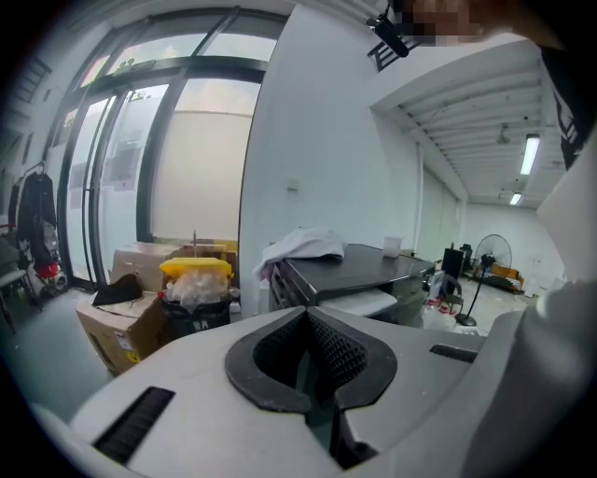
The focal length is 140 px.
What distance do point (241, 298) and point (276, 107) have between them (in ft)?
5.242

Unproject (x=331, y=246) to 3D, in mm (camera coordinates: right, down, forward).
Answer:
(95, 30, 458)

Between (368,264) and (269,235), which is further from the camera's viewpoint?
(269,235)

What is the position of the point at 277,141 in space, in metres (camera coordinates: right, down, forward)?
(-0.196, -0.750, 0.968)

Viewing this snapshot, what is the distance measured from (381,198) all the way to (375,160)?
0.429 meters

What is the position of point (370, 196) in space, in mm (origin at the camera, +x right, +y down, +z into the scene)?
(719, -437, 1381)

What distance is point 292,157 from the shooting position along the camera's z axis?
1.034m

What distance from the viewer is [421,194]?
5.726 ft

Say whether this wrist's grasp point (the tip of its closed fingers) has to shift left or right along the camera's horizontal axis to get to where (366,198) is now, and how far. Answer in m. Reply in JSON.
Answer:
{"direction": "right", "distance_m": 0.645}

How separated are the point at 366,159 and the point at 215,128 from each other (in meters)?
1.538

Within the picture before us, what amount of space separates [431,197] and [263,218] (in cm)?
322.5

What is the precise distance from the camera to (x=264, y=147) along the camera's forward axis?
3.099ft

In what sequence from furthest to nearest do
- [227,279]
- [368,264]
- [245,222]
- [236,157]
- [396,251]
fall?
[236,157]
[245,222]
[227,279]
[396,251]
[368,264]

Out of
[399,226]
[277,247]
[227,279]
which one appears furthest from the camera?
[399,226]

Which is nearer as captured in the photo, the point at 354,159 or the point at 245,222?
the point at 245,222

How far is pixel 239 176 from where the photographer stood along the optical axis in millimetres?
1196

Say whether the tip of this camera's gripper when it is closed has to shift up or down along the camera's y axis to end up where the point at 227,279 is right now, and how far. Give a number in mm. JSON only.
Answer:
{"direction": "down", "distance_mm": 208}

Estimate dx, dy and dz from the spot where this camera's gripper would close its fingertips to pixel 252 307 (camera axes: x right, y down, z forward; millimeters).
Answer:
(-441, 548, 998)

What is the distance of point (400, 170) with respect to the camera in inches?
59.92

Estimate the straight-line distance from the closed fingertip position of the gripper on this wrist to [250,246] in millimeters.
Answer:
1007

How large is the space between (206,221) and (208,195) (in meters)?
0.243

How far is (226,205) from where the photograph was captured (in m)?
1.204

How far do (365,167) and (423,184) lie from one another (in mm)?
1801

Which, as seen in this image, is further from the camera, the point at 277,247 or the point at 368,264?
the point at 277,247

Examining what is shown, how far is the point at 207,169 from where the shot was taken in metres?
1.086

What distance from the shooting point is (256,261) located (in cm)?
106.6

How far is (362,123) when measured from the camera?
47.46 inches
